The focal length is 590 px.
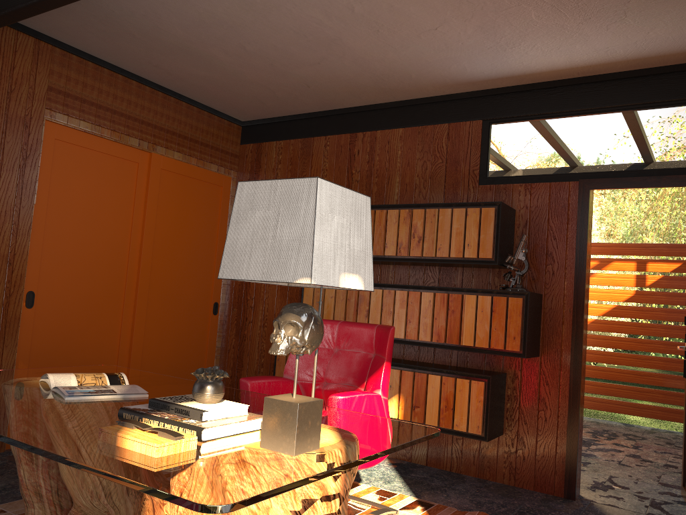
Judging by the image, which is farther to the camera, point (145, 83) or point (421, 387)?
point (145, 83)

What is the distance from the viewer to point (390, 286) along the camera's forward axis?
399cm

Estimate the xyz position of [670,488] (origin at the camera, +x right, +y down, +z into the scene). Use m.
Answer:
(2.17, 1.53, 3.94)

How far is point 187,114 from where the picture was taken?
4745mm

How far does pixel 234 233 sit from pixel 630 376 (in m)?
5.92

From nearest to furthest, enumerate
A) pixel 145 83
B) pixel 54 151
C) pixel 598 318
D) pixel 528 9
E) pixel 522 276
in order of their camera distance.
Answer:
pixel 528 9 → pixel 522 276 → pixel 54 151 → pixel 145 83 → pixel 598 318

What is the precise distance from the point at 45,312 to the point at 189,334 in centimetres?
125

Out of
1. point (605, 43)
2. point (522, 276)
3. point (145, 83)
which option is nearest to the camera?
point (605, 43)

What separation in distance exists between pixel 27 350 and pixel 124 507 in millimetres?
2093

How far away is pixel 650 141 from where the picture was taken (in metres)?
3.52

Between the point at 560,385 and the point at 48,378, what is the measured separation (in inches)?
111

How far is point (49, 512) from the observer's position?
7.05 feet

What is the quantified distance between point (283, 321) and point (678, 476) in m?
3.96

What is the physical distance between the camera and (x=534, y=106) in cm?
388

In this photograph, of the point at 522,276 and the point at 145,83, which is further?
the point at 145,83

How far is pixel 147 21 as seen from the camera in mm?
3422

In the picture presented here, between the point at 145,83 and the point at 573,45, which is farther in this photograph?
the point at 145,83

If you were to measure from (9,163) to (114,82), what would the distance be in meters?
0.98

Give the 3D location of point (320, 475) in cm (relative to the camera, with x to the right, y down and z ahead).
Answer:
(-6, 53, 146)

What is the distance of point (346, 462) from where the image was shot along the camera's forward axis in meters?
1.57

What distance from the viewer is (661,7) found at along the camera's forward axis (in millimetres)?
2841

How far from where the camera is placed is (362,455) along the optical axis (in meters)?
1.65

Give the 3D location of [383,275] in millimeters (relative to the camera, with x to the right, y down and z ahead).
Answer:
(297, 135, 4355)
